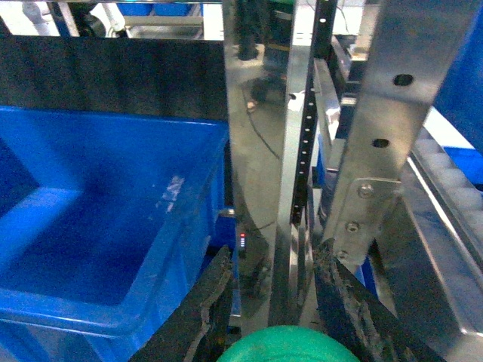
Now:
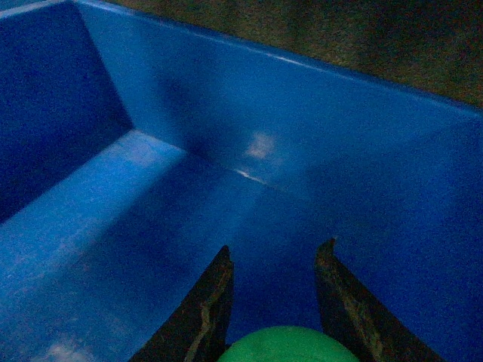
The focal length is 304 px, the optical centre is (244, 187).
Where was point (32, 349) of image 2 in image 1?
out of view
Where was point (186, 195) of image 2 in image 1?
[84, 216]
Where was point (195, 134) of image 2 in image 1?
[84, 177]
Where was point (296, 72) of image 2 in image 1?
[129, 124]
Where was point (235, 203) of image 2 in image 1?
[120, 213]
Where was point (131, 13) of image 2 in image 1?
[19, 109]
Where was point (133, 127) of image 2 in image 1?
[39, 185]
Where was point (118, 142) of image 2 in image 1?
[28, 197]
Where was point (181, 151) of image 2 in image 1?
[78, 192]
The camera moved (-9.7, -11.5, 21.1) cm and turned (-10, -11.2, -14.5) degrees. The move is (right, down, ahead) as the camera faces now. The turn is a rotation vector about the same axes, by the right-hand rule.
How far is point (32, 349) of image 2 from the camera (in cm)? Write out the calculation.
Same point in image 1: out of view, so can't triangulate
Depth by eye ≈ 25.4 cm
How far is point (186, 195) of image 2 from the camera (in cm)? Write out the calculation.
Same point in image 1: (84, 216)
Lens distortion: small
Corrected for the turn = (84, 216) rotated by (10, 11.2, 14.5) degrees = (157, 132)
Disparity in y = 132 - 195 = -63 px
Pixels from centre = 132 - 187 = -55 px
Depth = (focal length · move down - pixels from centre · move ahead) / disparity = (304 · (-11.5) - (-55) · 21.1) / (-63) = (-3496 - (-1160.5)) / (-63) = -2335.5 / (-63) = 37.1 cm
